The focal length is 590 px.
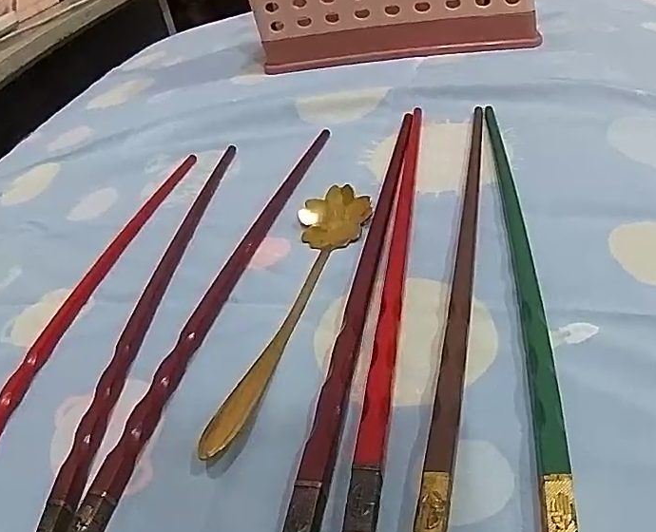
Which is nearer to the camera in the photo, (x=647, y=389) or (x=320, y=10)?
(x=647, y=389)

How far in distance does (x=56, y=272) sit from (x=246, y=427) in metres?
0.144

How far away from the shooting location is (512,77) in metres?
0.302

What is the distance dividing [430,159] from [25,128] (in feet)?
2.013

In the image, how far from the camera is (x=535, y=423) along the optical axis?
13.4 cm

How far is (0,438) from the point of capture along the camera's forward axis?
175 mm

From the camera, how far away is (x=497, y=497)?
12.3 cm

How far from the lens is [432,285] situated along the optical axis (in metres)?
0.184

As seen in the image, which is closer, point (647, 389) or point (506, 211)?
point (647, 389)

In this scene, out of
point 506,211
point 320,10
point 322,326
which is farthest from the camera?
point 320,10

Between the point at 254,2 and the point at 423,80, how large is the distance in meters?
0.130

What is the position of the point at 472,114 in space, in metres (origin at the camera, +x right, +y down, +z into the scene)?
(0.067, -0.075, 0.273)

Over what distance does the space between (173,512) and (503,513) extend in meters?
0.082

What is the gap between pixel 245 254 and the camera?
0.216m

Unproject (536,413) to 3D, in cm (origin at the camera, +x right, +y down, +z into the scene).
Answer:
(5.2, 3.5, 13.6)

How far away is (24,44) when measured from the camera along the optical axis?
48.7 cm

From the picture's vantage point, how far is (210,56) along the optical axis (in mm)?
470
